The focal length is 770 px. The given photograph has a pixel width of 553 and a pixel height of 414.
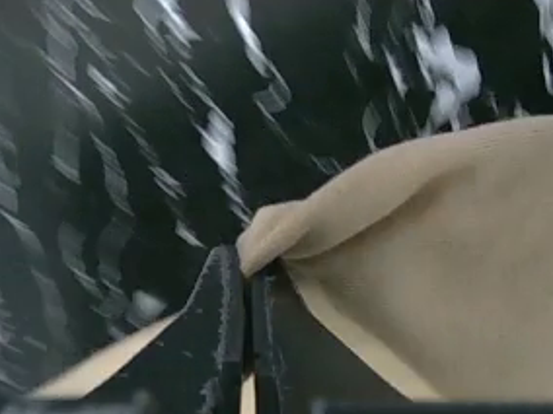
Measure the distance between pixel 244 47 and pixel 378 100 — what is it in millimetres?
79

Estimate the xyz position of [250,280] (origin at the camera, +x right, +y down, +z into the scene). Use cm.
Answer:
(-0.4, 1.2, 12.7)

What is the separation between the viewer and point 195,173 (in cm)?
41.7

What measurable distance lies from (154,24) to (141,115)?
2.05 inches

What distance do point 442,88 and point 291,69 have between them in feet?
0.260

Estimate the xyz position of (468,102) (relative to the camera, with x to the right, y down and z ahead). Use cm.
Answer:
(9.1, -5.1, 36.5)

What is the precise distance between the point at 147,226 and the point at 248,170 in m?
0.069

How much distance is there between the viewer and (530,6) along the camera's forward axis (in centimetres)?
35.3

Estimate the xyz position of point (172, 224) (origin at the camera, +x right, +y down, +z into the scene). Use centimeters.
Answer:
(-5.8, 0.9, 42.3)

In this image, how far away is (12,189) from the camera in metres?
0.461

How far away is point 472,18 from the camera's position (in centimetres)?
36.3

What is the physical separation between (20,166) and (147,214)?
92 millimetres

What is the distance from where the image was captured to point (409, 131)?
376 mm

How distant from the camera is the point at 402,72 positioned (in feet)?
1.232

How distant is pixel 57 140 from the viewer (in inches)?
17.65

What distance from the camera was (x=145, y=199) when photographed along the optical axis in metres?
0.429

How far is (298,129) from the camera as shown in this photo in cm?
39.5

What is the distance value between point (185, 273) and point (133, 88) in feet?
0.357
